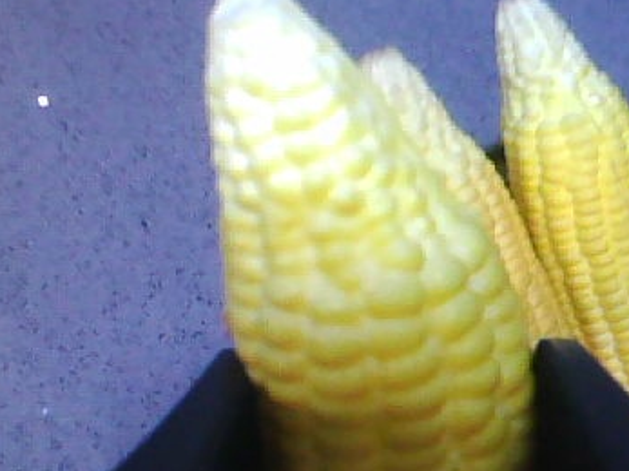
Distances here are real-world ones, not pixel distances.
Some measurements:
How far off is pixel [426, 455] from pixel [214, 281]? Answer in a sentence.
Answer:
In the real scene, pixel [214, 281] and pixel [426, 455] are separated by 31.3 cm, point to point.
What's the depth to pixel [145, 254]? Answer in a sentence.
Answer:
The image puts pixel [145, 254] at a depth of 41.9 cm.
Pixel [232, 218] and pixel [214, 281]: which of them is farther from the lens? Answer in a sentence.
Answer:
Checking pixel [232, 218] against pixel [214, 281], the farther from the camera turns out to be pixel [214, 281].
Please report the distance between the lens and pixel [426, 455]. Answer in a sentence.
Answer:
From where the picture was taken, pixel [426, 455] is about 10.4 cm away.
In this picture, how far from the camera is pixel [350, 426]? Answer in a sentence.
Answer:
Seen from the camera, pixel [350, 426] lies at a depth of 10.4 cm.
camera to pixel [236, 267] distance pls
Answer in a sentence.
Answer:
From the lens, pixel [236, 267] is about 10.9 cm away.
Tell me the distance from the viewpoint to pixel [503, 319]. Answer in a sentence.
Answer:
From where the picture was taken, pixel [503, 319] is about 10.5 cm away.
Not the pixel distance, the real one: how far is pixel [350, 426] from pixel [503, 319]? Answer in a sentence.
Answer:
The straight-line distance between pixel [350, 426] and pixel [503, 319] is 2.1 cm.
